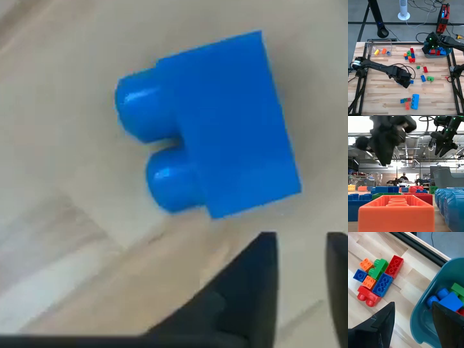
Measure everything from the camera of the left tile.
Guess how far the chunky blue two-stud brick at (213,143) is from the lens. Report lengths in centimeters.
15.2 cm

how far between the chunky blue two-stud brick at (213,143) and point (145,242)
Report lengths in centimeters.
7.2 cm

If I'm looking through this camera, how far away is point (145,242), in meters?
0.203 m

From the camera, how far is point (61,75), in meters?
0.182 m

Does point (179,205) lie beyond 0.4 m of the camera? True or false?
False

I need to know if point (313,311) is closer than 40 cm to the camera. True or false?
True

